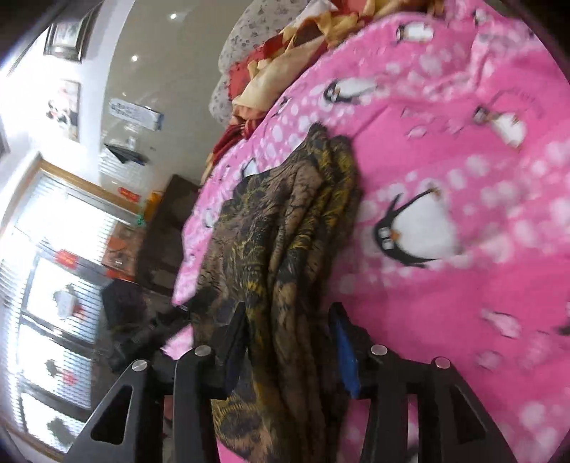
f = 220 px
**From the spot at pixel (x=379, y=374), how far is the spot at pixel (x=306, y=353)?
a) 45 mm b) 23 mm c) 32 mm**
a

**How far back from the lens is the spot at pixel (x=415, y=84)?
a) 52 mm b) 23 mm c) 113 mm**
c

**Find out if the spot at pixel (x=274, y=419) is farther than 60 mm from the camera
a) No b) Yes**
b

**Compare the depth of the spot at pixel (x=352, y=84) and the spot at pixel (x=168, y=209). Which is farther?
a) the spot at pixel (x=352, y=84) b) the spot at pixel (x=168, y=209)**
b

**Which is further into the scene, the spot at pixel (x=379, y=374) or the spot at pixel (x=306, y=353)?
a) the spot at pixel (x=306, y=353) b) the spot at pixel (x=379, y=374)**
a

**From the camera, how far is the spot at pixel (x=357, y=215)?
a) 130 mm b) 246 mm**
a

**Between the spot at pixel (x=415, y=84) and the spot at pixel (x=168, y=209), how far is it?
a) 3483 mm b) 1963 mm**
b

